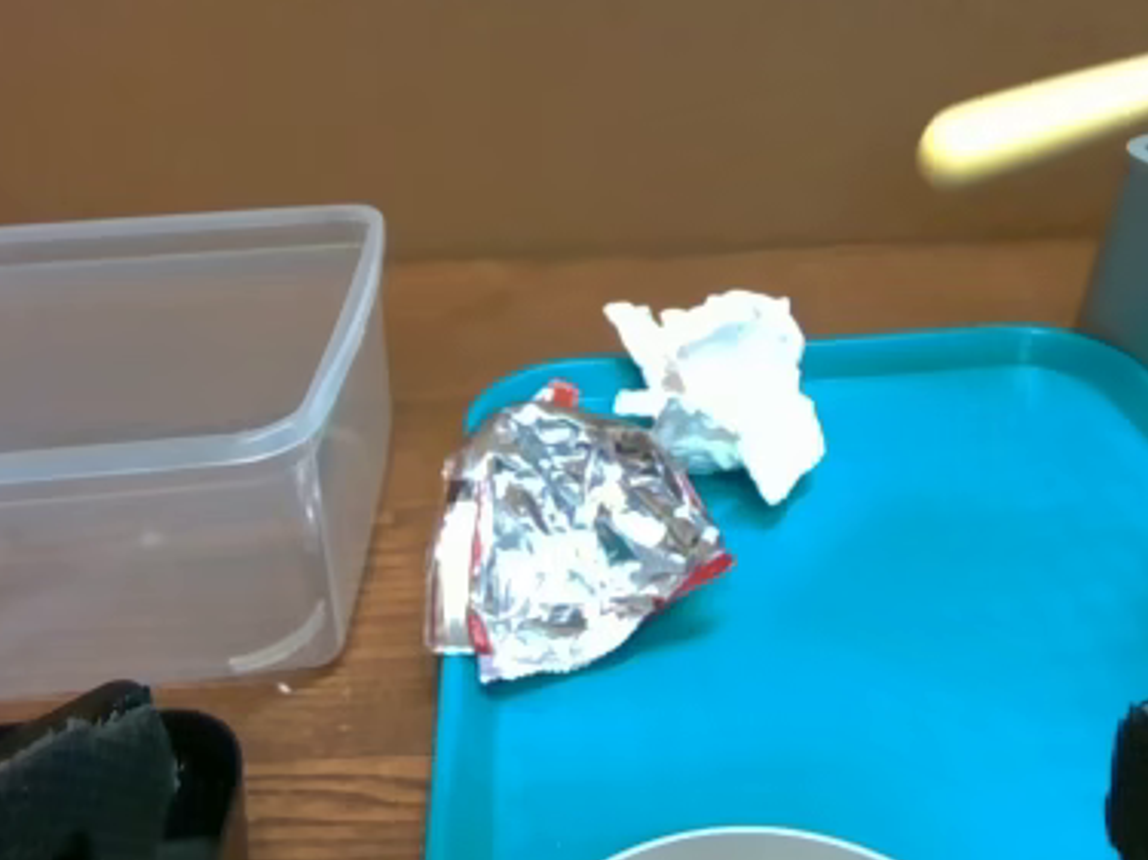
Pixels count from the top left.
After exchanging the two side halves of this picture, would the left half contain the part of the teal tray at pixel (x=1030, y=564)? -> yes
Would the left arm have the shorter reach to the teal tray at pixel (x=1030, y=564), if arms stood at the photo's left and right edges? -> no
